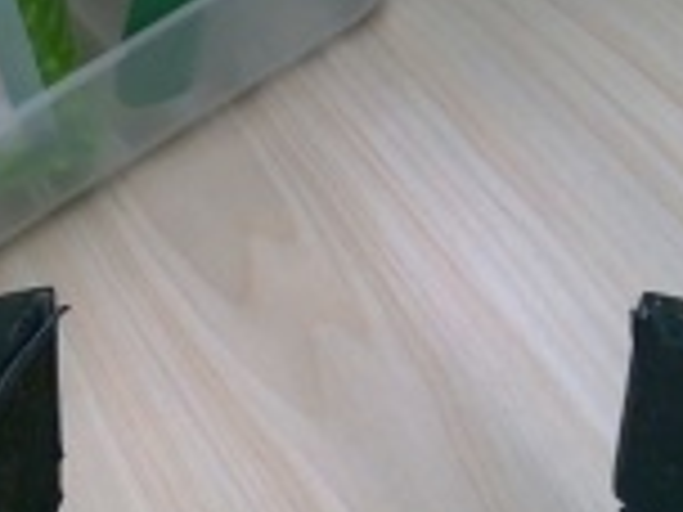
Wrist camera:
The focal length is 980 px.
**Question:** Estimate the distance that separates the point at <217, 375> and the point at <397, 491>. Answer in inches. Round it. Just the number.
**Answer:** 2

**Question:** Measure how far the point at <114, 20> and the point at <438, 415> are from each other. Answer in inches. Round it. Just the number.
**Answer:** 7

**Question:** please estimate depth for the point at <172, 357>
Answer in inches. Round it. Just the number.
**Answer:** 11

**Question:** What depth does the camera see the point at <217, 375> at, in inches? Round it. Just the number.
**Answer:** 10

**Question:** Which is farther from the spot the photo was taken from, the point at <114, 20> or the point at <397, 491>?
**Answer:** point at <114, 20>

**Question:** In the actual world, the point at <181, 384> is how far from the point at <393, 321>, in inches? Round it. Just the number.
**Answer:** 2

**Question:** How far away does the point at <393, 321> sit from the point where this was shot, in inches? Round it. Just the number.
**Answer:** 10

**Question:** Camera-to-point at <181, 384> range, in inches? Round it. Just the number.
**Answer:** 10

